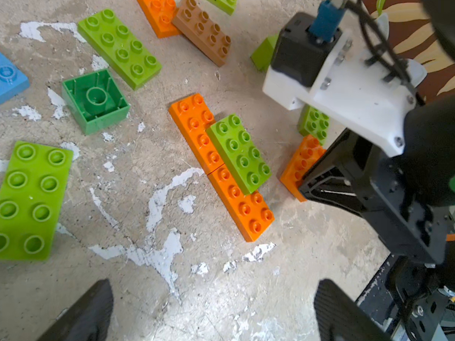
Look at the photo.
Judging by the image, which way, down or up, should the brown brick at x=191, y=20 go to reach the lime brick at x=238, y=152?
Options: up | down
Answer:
down
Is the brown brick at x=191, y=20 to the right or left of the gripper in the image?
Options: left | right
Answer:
left
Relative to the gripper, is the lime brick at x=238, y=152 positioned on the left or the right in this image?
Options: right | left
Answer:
right
